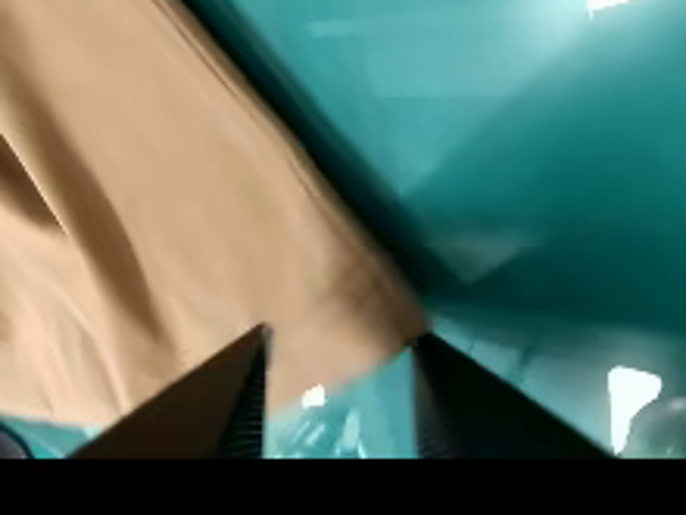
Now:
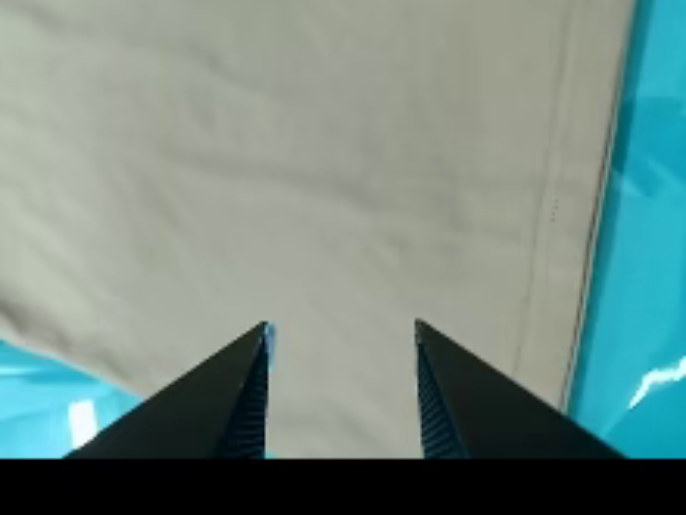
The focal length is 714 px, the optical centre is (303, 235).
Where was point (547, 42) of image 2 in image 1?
out of view
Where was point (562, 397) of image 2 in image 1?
out of view
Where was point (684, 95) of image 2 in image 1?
out of view
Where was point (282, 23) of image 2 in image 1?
out of view
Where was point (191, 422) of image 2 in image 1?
on the gripper
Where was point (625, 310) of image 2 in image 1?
out of view
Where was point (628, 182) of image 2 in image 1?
out of view
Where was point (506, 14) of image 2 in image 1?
out of view
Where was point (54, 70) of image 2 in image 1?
out of view
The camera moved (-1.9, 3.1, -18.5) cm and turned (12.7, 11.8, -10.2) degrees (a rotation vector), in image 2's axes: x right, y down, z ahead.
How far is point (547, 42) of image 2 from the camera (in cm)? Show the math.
Match in image 1: out of view, so can't triangulate
Estimated depth ≈ 27.6 cm
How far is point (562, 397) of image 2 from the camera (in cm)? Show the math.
Match in image 1: out of view, so can't triangulate
Estimated depth ≈ 31.4 cm
